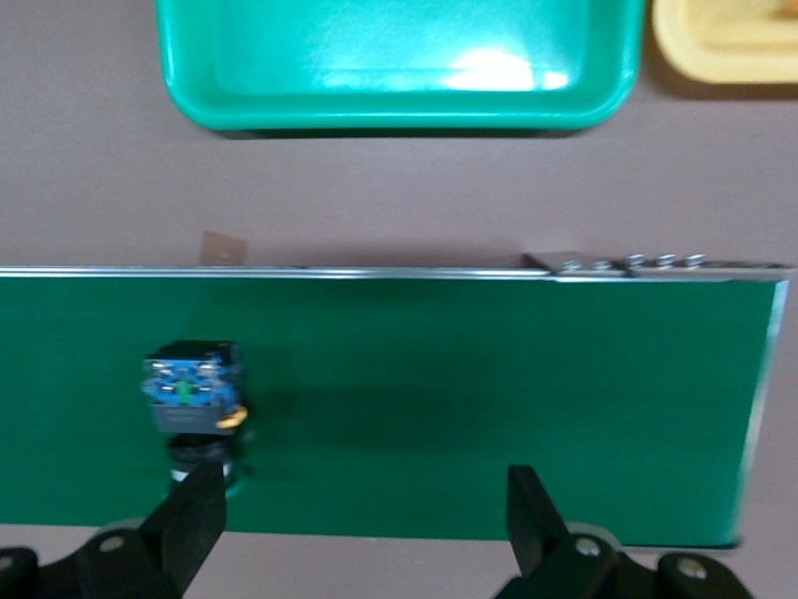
which one closer to gripper, the yellow tray @ (x=713, y=40) or the green tray @ (x=247, y=63)? Answer: the green tray
